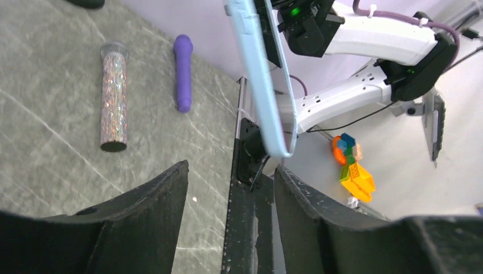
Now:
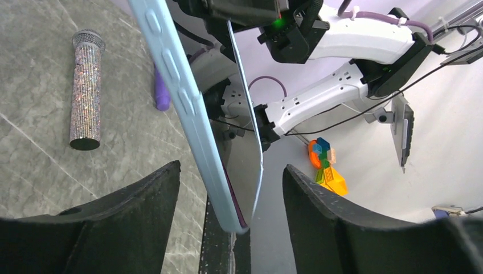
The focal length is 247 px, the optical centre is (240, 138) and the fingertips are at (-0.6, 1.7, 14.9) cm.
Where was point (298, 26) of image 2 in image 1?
[314, 16]
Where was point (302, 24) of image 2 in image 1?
[317, 15]
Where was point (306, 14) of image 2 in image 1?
[321, 7]
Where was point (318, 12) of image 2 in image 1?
[332, 5]
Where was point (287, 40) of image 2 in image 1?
[303, 29]
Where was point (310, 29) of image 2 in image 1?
[324, 21]
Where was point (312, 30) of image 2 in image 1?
[327, 23]
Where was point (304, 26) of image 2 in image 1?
[318, 16]
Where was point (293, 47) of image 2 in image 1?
[308, 37]
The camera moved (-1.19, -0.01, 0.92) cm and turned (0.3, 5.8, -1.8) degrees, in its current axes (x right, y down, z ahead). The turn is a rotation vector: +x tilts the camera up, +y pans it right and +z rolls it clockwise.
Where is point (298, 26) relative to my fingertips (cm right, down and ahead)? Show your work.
In image 1: (314, 16)
Lens distortion: small
With the camera's turn undone = (314, 16) rotated by (-0.3, -5.8, 1.8) degrees = (291, 23)
Disparity in x = 291 - 298 = -7 px, too small to triangulate
Depth: about 28.7 cm
Right of the camera = (x - centre x) * depth / focal length = (298 - 240) * 28.7 / 247 = 6.7 cm
Down from the camera = (y - centre y) * depth / focal length = (26 - 138) * 28.7 / 247 = -13.0 cm
Offset = (right, down, depth) - fingertips = (6.7, -13.0, 28.7) - (-0.6, 1.7, 14.9) = (7.3, -14.7, 13.8) cm
Is that point where the fingertips would close? no
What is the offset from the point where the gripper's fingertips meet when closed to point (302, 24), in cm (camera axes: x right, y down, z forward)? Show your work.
In image 1: (317, 15)
Lens distortion: small
With the camera's turn undone = (317, 15) rotated by (-0.3, -5.8, 1.8) degrees = (294, 22)
Disparity in x = 294 - 302 = -8 px, too small to triangulate
Depth: about 28.7 cm
Right of the camera = (x - centre x) * depth / focal length = (302 - 240) * 28.7 / 247 = 7.2 cm
Down from the camera = (y - centre y) * depth / focal length = (24 - 138) * 28.7 / 247 = -13.2 cm
Offset = (right, down, depth) - fingertips = (7.2, -13.2, 28.7) - (-0.6, 1.7, 14.9) = (7.8, -14.9, 13.8) cm
Is that point where the fingertips would close? no
